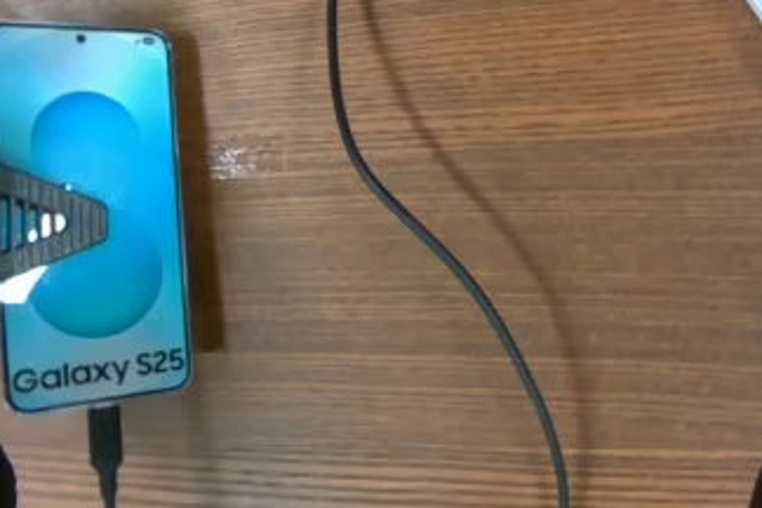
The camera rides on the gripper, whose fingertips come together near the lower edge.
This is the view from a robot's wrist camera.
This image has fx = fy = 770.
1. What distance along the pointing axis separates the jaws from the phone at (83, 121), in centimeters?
21.4 centimeters
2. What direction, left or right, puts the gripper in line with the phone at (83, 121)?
Left
